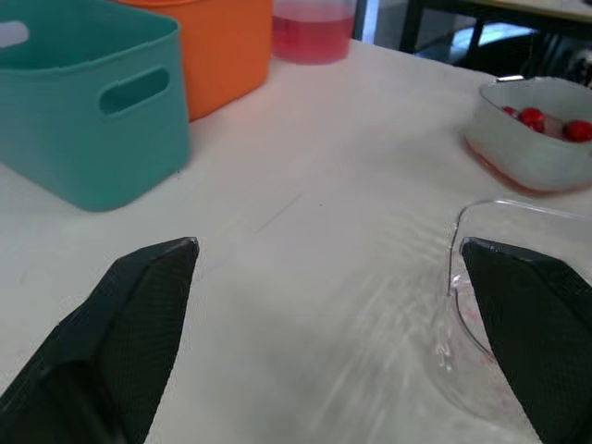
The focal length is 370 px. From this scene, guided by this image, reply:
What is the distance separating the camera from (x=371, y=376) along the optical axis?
0.248 meters

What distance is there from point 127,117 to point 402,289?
0.278m

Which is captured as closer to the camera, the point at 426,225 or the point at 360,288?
the point at 360,288

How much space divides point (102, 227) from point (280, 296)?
18.4cm

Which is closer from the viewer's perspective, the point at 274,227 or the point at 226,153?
the point at 274,227

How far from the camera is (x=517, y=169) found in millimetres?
404

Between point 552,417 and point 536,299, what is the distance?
0.071 ft

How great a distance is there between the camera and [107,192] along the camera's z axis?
347mm

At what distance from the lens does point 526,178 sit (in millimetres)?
403

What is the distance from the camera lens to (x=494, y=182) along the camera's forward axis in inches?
16.49

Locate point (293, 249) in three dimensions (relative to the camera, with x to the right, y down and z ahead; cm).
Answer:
(-0.4, 2.1, 33.1)

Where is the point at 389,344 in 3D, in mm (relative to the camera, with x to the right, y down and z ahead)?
(67, 87, 266)

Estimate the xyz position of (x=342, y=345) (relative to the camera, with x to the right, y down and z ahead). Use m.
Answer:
(0.032, 0.086, 0.263)

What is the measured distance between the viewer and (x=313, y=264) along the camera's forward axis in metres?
0.319

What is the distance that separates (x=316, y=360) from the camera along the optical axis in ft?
0.835

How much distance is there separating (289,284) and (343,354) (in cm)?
7.2

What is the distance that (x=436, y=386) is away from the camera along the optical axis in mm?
246

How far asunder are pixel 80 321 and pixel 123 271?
0.045 ft

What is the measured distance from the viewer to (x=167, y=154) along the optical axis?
1.258 feet

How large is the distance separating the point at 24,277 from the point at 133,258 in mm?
286

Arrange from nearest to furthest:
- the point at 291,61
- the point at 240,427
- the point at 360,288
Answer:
the point at 240,427 < the point at 360,288 < the point at 291,61

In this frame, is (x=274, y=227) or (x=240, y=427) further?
(x=274, y=227)

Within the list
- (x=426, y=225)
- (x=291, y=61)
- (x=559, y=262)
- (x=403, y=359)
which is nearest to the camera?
(x=559, y=262)
